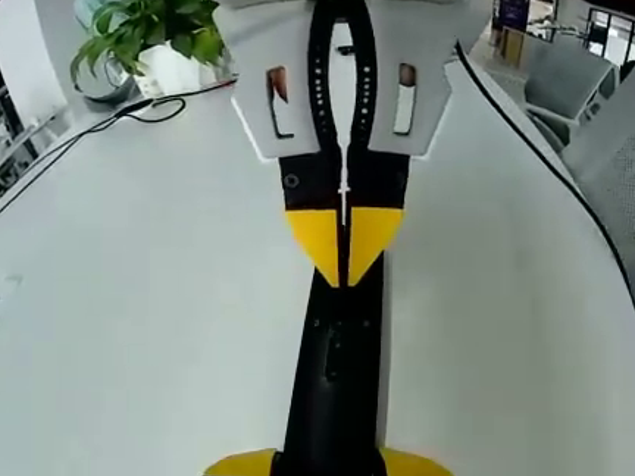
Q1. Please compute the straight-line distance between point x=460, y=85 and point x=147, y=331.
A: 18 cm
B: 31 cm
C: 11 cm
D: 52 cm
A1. D

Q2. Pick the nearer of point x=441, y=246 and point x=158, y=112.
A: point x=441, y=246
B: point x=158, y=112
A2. A

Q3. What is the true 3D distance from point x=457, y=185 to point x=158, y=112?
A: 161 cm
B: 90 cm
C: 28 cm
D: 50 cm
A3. D

